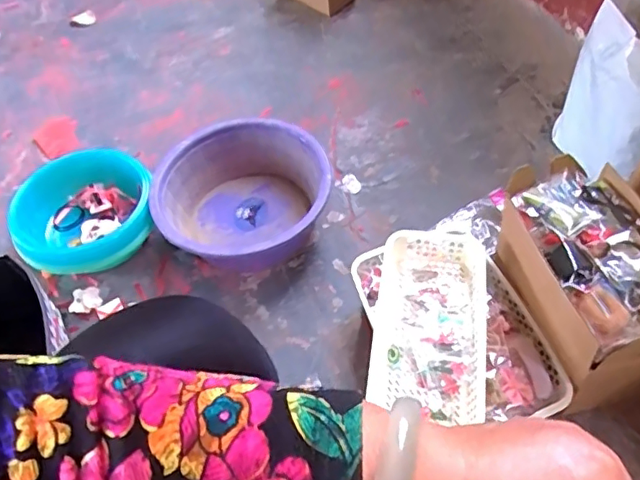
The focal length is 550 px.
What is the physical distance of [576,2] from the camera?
115.8 centimetres

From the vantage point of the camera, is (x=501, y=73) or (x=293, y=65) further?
(x=293, y=65)

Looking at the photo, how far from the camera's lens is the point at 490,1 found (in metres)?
1.34

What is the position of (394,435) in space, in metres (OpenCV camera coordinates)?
(0.029, 0.077, 0.217)

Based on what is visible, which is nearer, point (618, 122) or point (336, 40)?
point (618, 122)

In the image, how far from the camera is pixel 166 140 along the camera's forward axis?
1161mm

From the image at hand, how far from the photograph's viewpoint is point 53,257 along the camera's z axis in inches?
34.39

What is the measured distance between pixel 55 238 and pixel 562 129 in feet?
3.08

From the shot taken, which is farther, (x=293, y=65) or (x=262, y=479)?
(x=293, y=65)

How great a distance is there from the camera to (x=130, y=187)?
3.316 ft

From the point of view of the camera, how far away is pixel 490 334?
0.71 meters

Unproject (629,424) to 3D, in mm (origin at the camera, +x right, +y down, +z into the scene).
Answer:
(413, 247, 737)

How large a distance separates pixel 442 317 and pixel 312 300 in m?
0.25

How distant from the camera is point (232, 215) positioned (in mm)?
1003

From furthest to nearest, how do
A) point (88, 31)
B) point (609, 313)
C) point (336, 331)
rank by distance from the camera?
point (88, 31) → point (336, 331) → point (609, 313)

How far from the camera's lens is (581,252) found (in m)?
0.64

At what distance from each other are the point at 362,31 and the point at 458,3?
0.786 ft

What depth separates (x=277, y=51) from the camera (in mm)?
1281

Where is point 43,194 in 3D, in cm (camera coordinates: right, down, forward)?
(-49.1, -8.0, 98.0)

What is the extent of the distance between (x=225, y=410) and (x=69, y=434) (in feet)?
0.22

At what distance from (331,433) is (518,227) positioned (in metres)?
0.54

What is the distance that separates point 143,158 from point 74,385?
99.5 centimetres

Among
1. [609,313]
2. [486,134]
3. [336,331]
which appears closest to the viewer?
[609,313]
